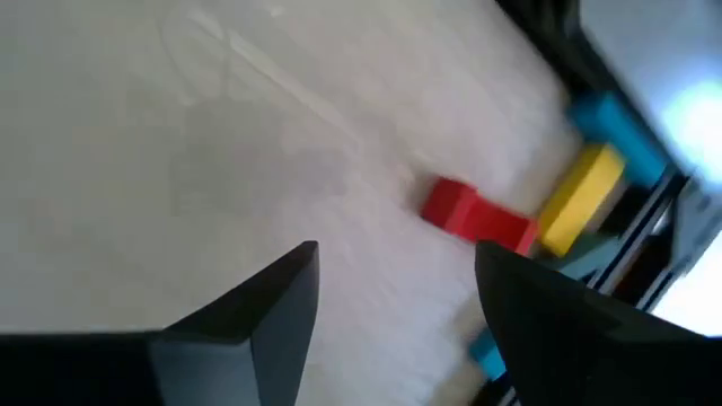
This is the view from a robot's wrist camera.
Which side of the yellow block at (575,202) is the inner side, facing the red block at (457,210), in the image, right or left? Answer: left
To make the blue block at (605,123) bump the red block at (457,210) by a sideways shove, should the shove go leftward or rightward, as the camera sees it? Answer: leftward
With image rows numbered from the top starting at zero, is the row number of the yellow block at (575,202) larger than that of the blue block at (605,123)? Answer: yes
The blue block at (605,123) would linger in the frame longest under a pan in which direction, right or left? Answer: right
